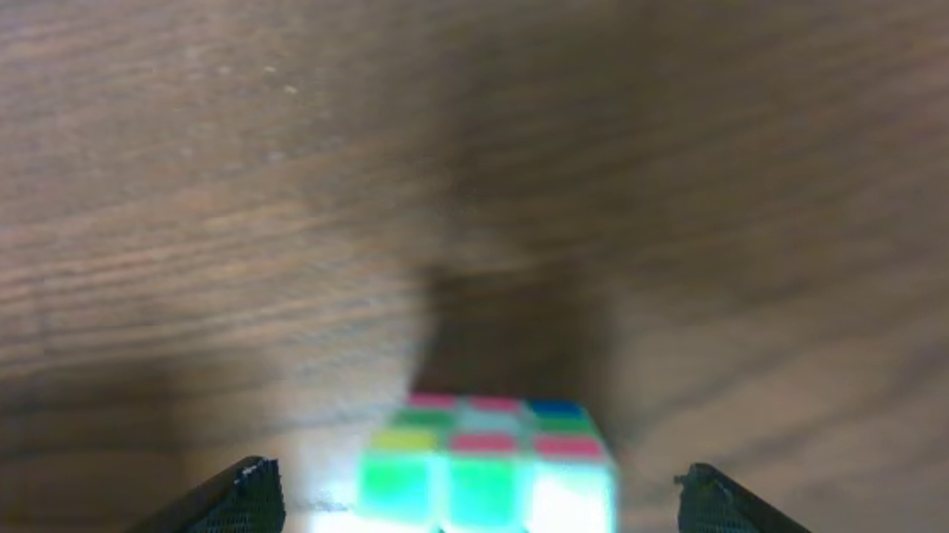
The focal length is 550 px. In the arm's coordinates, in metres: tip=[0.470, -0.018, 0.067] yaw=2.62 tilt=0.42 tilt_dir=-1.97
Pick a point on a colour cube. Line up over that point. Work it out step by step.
Colour cube: at (488, 481)
Where the gripper would land: (479, 463)
Offset right in the picture ≈ 0.002 m
Offset up in the picture ≈ -0.003 m
Picture right, in the arm's axes = (cos(yaw), sin(yaw)) = (cos(2.62), sin(2.62)) = (-0.867, 0.498)
Picture up, in the arm's axes = (-sin(yaw), cos(yaw)) = (-0.498, -0.867)
Move = offset right × picture right + offset up × picture up = 0.002 × (-0.867, 0.498) + (-0.003) × (-0.498, -0.867) = (0.000, 0.004) m
Target = tip + move = (0.470, -0.018) + (0.000, 0.004) = (0.470, -0.014) m
Length of the move = √(0.000² + 0.004²) = 0.004 m
Already lined up (within 0.02 m)? 0.004 < 0.02, so yes
